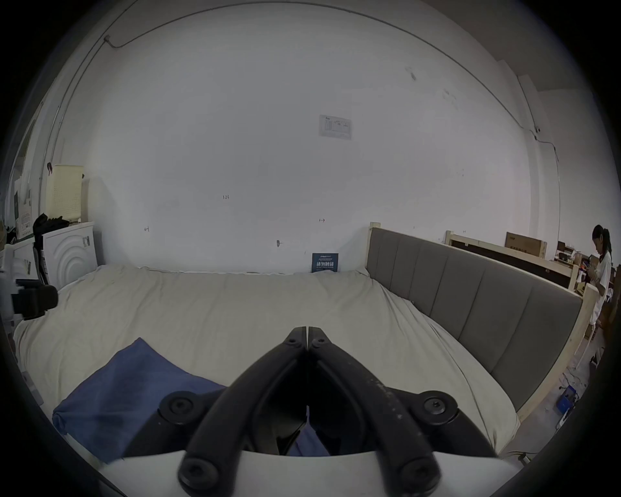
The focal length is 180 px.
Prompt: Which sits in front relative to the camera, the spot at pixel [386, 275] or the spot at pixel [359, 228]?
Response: the spot at pixel [386, 275]

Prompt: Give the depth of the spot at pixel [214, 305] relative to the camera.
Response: 649 mm

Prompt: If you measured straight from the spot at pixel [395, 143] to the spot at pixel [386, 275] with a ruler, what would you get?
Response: 962 mm

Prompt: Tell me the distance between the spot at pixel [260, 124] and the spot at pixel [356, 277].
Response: 1111 mm

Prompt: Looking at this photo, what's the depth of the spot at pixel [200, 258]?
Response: 1058 mm

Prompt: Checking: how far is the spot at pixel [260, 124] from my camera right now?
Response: 947 mm

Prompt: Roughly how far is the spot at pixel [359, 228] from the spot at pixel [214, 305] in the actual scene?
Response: 970 mm

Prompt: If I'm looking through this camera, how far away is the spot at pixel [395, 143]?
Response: 1109 mm

